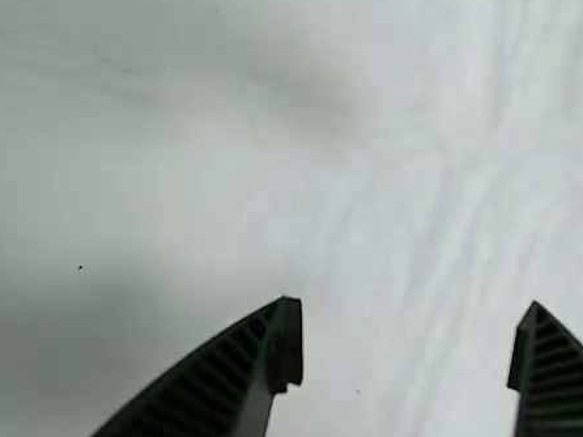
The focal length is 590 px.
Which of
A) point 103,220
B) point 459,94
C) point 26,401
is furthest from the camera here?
point 26,401

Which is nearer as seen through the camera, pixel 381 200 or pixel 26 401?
pixel 381 200

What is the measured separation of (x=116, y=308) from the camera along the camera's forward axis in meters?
0.189

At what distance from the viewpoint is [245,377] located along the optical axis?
4.20 inches

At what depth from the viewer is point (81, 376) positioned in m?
0.199

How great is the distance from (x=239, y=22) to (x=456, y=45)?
0.186 feet

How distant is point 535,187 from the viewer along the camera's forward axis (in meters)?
0.165

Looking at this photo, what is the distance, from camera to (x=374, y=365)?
0.189m

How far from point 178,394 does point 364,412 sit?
111 mm

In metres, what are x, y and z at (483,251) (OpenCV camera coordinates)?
(0.057, 0.010, 0.173)

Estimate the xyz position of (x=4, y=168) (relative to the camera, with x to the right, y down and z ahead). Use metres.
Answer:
(-0.082, -0.014, 0.175)

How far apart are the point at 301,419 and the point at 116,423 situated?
4.59 inches

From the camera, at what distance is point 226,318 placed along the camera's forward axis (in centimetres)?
18.7

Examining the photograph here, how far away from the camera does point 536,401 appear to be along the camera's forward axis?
0.303 feet

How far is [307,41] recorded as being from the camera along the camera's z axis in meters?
0.156

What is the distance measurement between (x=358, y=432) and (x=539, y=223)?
9.2 centimetres

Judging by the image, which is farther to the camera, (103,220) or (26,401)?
(26,401)

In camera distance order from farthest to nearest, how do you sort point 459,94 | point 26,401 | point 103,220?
point 26,401
point 103,220
point 459,94

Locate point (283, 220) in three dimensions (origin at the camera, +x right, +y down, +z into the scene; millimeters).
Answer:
(-2, 1, 174)

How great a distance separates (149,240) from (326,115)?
6.5 cm

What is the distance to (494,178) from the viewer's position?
16.5cm

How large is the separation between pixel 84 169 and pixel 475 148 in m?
0.111
